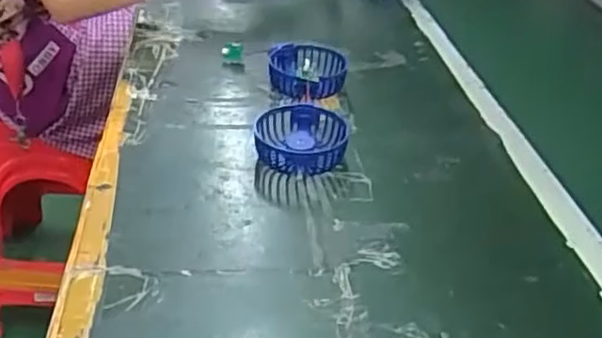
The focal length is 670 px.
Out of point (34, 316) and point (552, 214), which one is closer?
point (552, 214)

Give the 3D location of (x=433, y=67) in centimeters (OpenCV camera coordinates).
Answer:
(15.7, -12.2, 80.8)

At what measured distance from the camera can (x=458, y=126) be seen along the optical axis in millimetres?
684

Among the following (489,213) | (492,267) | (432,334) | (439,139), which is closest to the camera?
(432,334)

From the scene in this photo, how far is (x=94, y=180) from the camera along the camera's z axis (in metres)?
0.59

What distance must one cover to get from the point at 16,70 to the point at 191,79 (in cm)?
38.8

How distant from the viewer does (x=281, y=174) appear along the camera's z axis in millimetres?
614

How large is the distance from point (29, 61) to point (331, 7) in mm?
470

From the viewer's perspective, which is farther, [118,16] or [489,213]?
[118,16]

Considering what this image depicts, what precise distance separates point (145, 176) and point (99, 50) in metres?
0.48

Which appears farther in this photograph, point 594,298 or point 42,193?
point 42,193

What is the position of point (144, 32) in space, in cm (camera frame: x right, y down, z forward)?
(-20.1, -17.5, 84.9)

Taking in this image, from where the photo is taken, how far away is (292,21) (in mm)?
1010

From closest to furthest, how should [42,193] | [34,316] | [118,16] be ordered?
[118,16] < [34,316] < [42,193]

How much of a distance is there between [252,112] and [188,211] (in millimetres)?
175

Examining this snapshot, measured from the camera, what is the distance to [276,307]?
47.5 centimetres

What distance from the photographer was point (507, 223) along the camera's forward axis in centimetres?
57.0

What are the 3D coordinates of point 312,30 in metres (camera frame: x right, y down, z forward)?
(0.017, -0.208, 1.007)

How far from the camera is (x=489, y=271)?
0.52 metres

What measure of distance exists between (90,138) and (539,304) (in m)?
0.81

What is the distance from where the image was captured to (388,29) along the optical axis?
94.7cm

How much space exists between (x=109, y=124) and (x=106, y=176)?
0.239 ft

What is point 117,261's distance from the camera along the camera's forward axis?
502 millimetres
